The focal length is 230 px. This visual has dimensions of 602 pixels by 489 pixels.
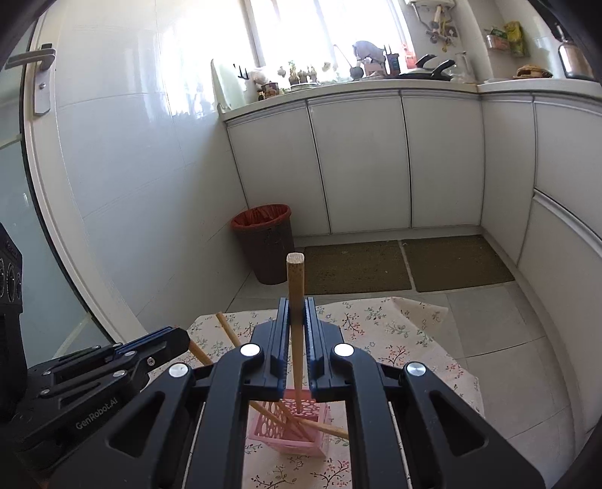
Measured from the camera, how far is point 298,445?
17.0 centimetres

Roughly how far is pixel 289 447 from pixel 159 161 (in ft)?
2.578

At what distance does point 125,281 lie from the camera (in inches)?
19.14

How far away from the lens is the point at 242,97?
3.569ft

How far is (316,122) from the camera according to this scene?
2.907 ft

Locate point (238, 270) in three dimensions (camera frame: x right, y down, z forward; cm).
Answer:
(-27.3, 10.3, 106.1)

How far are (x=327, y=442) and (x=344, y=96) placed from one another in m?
1.069

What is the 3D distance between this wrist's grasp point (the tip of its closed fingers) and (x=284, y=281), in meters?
0.923

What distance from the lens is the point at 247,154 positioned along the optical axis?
3.371ft

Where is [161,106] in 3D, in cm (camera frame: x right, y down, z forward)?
(-46.3, -48.5, 57.9)

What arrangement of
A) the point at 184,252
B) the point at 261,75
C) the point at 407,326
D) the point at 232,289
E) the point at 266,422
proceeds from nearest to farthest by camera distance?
1. the point at 266,422
2. the point at 407,326
3. the point at 184,252
4. the point at 232,289
5. the point at 261,75

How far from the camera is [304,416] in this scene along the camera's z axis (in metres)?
0.230

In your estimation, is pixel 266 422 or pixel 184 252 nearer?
pixel 266 422

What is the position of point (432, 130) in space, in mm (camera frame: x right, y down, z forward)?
(579, -506, 775)

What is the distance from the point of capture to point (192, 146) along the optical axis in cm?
76.4

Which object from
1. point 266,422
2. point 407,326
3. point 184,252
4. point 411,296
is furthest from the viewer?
point 411,296

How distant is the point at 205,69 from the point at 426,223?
4.248ft

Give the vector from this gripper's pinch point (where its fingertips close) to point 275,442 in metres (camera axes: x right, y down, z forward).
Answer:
(-0.023, 0.163, 0.047)

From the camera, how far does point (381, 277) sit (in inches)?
36.16

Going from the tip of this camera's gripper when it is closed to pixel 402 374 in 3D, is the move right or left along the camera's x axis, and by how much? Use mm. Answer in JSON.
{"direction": "right", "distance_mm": 36}

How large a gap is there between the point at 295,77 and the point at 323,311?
59.42 inches

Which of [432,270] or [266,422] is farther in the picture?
[432,270]

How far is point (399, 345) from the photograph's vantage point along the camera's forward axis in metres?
0.354

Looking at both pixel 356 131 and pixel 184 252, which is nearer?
pixel 184 252

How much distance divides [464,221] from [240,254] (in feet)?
3.737

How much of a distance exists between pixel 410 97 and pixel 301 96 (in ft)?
1.521

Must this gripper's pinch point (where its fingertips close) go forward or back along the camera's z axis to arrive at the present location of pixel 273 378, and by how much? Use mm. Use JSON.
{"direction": "back", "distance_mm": 61}
